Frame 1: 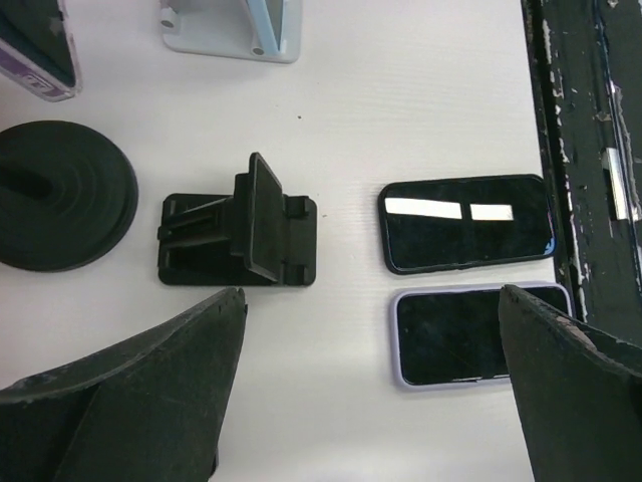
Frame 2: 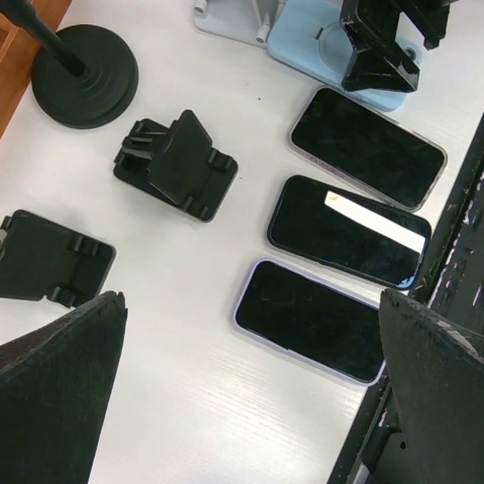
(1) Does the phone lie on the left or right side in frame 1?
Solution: Right
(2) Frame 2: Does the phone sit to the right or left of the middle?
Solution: Right
